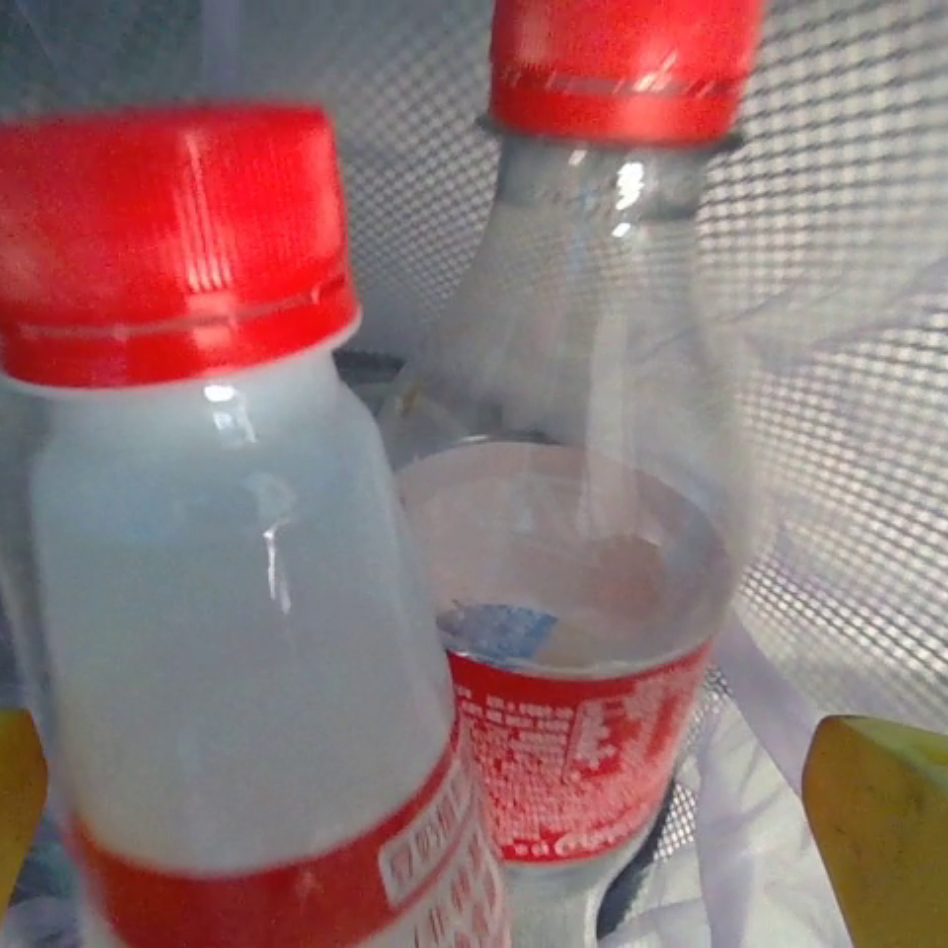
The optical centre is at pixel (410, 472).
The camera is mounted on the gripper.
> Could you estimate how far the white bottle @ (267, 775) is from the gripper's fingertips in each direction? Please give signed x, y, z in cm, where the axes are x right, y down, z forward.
(-1.4, -0.8, -2.6)
